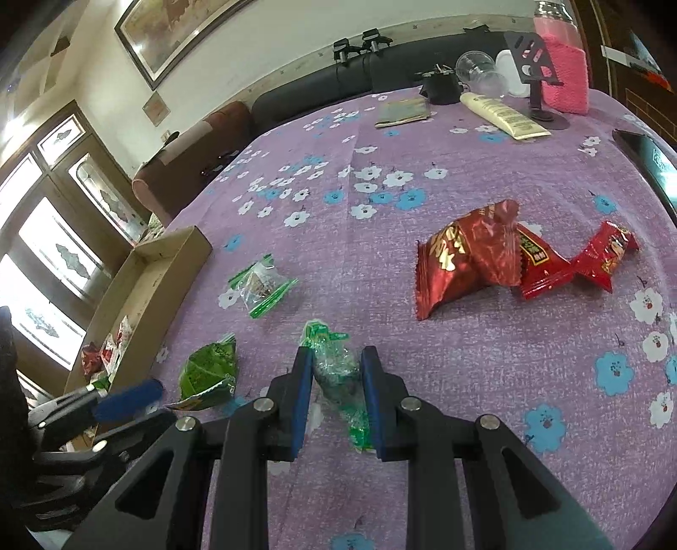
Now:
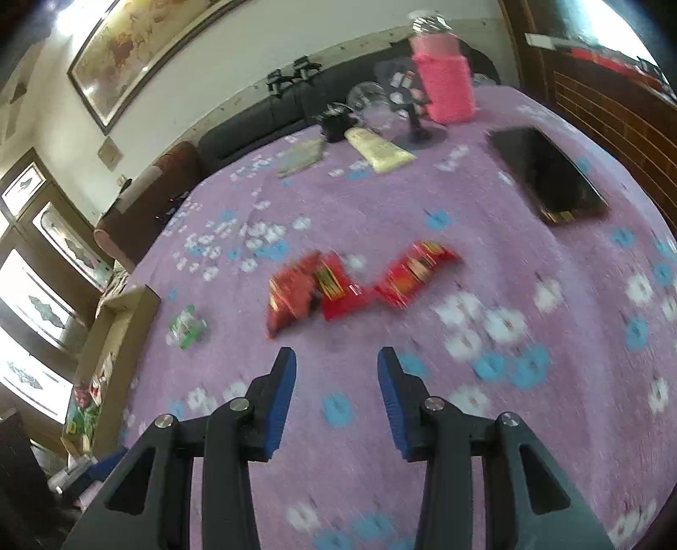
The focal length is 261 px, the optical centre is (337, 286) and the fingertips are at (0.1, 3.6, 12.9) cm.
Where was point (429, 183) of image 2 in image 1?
[578, 164]
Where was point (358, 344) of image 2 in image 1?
[560, 334]
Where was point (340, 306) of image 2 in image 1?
[545, 279]
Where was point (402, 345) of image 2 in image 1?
[607, 341]
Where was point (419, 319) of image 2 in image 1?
[619, 311]
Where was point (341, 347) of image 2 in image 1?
[540, 336]
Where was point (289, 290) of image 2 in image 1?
[486, 243]
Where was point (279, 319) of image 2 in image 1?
[450, 286]
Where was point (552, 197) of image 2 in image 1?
out of view
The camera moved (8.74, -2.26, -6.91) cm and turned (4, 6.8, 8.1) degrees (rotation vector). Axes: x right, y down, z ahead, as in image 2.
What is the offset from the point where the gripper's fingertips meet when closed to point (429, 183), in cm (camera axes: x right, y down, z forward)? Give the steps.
Same point in image 1: (578, 164)
Lens distortion: too large to triangulate
Depth: about 23.5 cm
Right of the camera: about 9.2 cm
Down from the camera: about -10.3 cm
From the fingertips = (right, down, depth) - fingertips = (9.2, -10.3, 23.5) - (0.1, 3.6, 12.9) = (9.1, -13.9, 10.6) cm
Is that point where the fingertips would close? no
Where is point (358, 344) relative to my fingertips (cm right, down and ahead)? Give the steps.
Same point in image 1: (560, 334)
Lens distortion: too large to triangulate
Depth: about 16.9 cm
Right of the camera = (x - centre x) * depth / focal length = (358 - 337) * 16.9 / 261 = 1.4 cm
Down from the camera = (y - centre y) * depth / focal length = (344 - 286) * 16.9 / 261 = 3.8 cm
From the fingertips = (right, down, depth) - fingertips = (1.4, 3.8, 16.9) - (0.1, 3.6, 12.9) = (1.3, 0.2, 4.0) cm
Is that point where the fingertips would close? no
